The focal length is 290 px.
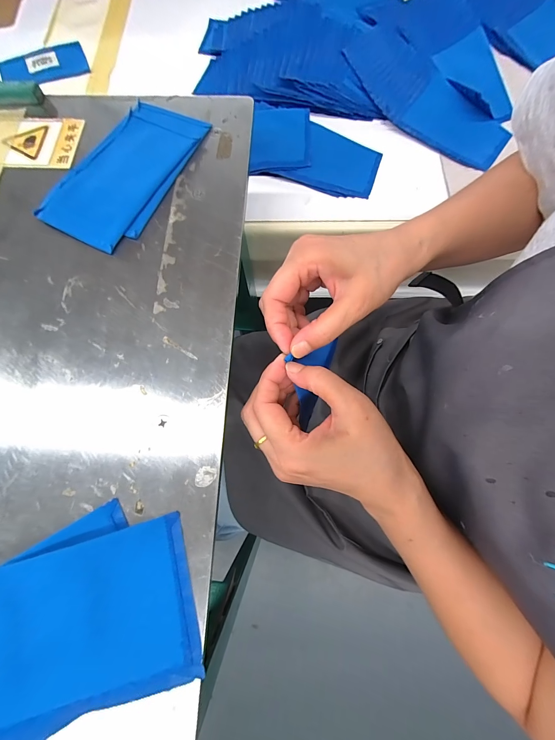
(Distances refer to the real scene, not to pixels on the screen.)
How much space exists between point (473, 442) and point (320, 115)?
51.0 cm

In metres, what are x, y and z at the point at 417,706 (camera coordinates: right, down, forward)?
(0.441, 1.062, 0.930)

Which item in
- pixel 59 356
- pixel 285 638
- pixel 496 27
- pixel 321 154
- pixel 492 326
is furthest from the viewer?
pixel 285 638

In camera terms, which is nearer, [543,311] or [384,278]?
[543,311]

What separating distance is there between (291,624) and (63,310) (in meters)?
1.12

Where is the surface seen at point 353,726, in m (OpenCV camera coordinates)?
(0.235, 1.099, 0.907)

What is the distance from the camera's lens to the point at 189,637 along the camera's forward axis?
0.17 metres

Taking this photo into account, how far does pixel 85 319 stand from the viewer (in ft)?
0.73

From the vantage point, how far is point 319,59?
0.42 metres

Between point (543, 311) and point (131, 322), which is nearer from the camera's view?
point (543, 311)

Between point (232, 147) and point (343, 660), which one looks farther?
point (343, 660)

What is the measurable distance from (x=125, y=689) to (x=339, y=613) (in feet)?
3.49

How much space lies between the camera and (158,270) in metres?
0.23

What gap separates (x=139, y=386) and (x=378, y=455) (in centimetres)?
16.8

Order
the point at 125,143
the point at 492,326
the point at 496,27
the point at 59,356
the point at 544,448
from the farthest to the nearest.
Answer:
1. the point at 496,27
2. the point at 125,143
3. the point at 59,356
4. the point at 492,326
5. the point at 544,448

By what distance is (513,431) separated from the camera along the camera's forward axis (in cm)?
16.8

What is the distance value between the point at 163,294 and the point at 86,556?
17.7 cm

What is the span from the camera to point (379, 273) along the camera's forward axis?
0.655ft

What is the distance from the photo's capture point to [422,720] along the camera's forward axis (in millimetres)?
918

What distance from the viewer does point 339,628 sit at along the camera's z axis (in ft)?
3.15

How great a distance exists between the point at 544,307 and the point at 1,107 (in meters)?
0.49

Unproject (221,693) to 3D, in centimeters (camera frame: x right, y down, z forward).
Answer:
(-16.1, 93.0, 84.8)

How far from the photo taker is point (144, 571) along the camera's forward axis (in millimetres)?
173
